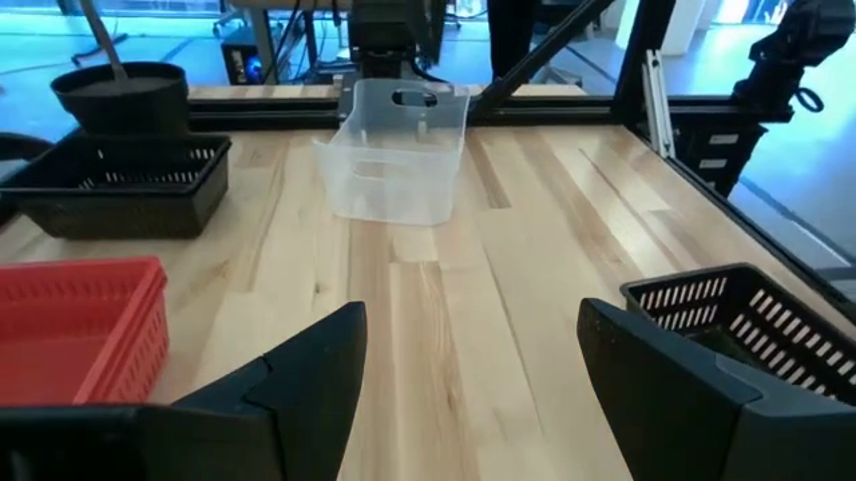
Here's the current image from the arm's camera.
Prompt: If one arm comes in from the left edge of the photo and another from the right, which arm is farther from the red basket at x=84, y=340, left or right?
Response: right

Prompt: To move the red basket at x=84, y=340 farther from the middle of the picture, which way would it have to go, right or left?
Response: left

